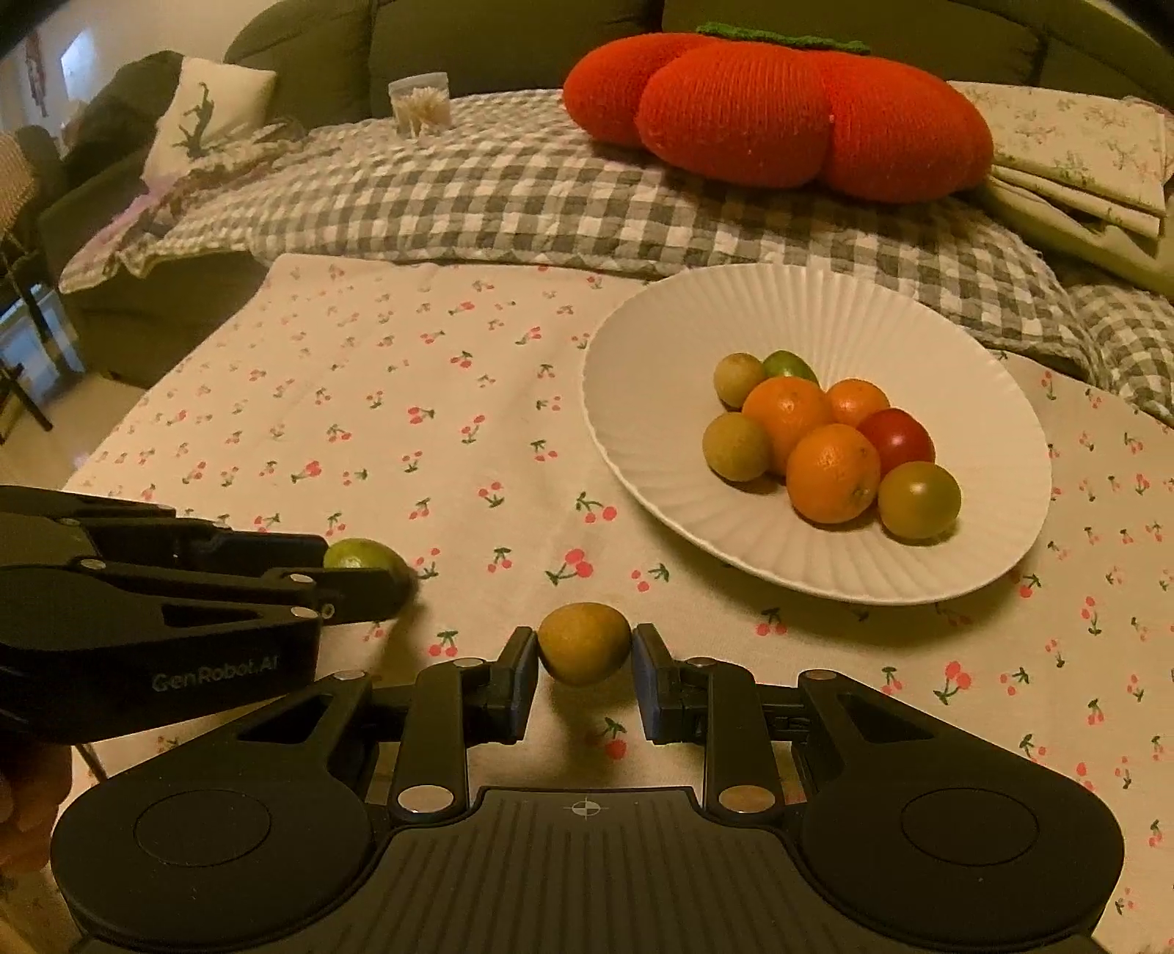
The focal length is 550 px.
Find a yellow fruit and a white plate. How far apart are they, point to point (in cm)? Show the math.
Yellow fruit: pixel (584, 643), depth ≈ 13.1 cm
White plate: pixel (844, 323), depth ≈ 26.3 cm
Difference across the image ≈ 19.4 cm
Depth difference = 26.3 - 13.1 = 13.2 cm
Total distance = sqrt(difference across the image^2 + depth difference^2) = sqrt(19.4^2 + 13.2^2) = 23.5 cm
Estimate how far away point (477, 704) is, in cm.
9.5
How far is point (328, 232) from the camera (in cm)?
40.9
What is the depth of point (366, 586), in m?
0.169
